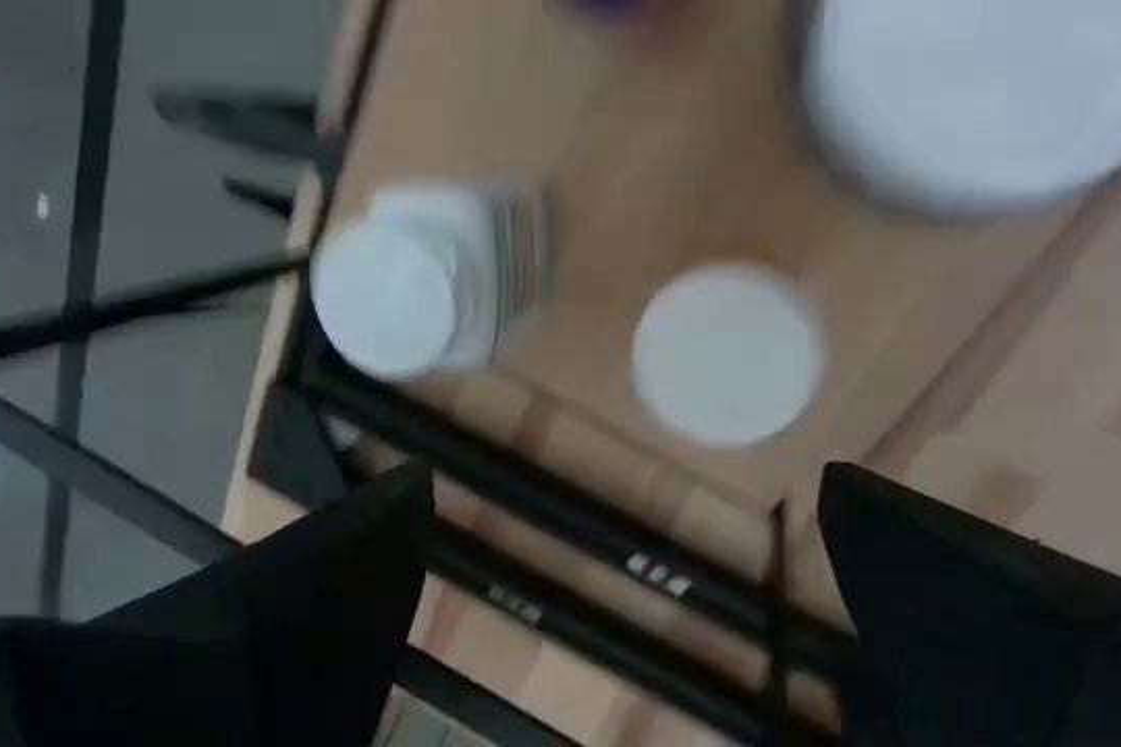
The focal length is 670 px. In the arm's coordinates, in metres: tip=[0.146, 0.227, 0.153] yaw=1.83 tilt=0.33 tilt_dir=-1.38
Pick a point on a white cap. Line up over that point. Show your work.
White cap: pixel (729, 351)
Where the gripper would land: (699, 387)
Gap right in the image ≈ 0.006 m
Gap up in the image ≈ 0.009 m
Image right, in the arm's axes = (cos(yaw), sin(yaw)) = (cos(1.83), sin(1.83)) = (-0.256, 0.967)
Image up, in the arm's axes = (-sin(yaw), cos(yaw)) = (-0.967, -0.256)
Move = gap right * image right + gap up * image up = 0.006 * (-0.256, 0.967) + 0.009 * (-0.967, -0.256) = (-0.010, 0.003) m
New position = tip + move = (0.146, 0.227) + (-0.010, 0.003) = (0.136, 0.230) m
Length of the move = sqrt((-0.010)^2 + 0.003^2) = 0.010 m
Lined up before the move (within 0.02 m)? 0.010 < 0.02, so yes
